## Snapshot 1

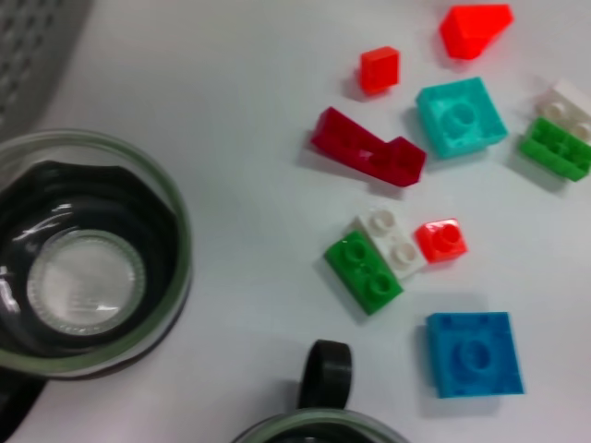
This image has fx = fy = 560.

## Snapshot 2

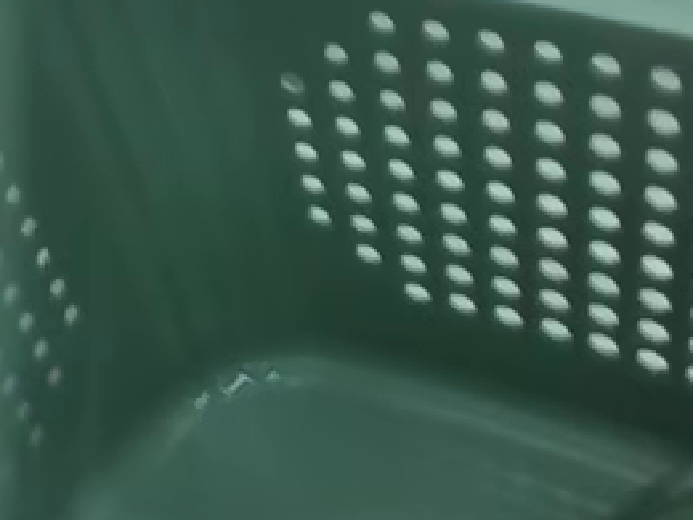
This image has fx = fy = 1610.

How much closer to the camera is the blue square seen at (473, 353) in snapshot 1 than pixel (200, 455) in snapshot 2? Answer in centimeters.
16 cm
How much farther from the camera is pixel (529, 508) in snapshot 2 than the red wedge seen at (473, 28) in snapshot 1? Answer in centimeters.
9 cm
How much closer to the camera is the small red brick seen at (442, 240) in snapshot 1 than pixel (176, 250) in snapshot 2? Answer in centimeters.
11 cm
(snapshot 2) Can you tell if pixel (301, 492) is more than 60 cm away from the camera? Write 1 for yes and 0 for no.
0
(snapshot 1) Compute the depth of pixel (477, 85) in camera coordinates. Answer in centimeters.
26 cm
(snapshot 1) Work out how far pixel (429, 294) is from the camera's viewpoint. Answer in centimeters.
23 cm
